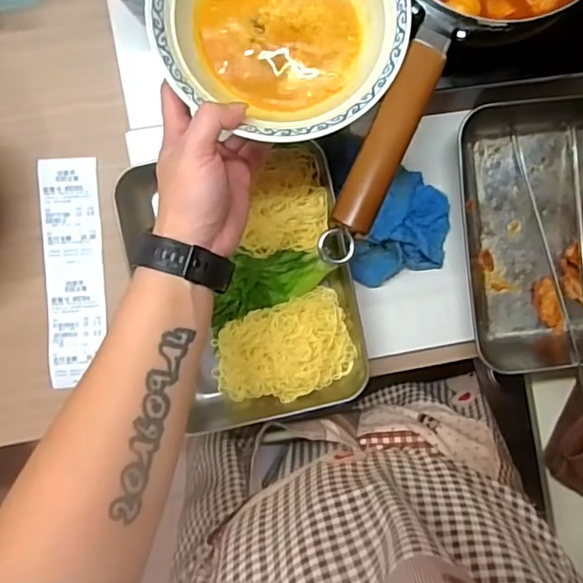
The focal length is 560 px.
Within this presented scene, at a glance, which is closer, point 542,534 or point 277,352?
point 542,534

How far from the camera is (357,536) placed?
13.72 inches

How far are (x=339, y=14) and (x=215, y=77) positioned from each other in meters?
0.111

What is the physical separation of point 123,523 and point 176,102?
0.280 m

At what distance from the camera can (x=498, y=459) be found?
0.567m

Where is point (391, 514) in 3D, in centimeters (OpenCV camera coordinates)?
(6.2, 13.0, 34.2)

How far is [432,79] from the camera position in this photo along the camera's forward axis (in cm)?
38.5

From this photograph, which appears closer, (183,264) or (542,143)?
(183,264)

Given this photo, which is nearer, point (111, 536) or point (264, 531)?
point (111, 536)

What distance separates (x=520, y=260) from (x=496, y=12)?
242mm

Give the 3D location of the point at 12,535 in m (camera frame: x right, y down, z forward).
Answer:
(-0.150, 0.131, 0.339)

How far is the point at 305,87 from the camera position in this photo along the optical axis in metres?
0.430

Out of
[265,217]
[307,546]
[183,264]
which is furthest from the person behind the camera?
[265,217]

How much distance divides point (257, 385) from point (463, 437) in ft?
0.737

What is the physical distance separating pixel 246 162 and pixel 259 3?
4.97 inches

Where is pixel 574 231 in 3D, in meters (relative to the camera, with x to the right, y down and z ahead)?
(0.292, -0.063, 0.540)

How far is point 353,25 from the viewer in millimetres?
421

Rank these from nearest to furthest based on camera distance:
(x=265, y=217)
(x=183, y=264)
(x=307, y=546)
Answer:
1. (x=307, y=546)
2. (x=183, y=264)
3. (x=265, y=217)

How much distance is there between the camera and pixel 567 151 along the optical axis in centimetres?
53.4

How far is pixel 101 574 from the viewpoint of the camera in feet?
1.142

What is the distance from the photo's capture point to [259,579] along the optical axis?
0.351 metres

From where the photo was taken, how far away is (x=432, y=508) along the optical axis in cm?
38.3

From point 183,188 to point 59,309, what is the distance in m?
0.281
